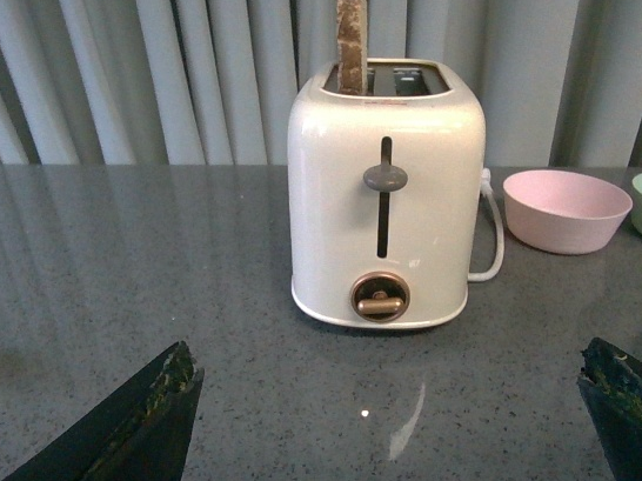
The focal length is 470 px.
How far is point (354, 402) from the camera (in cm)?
28.8
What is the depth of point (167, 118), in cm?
62.8
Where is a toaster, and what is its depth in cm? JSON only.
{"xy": [387, 161], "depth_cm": 26.7}
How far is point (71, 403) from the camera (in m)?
0.29
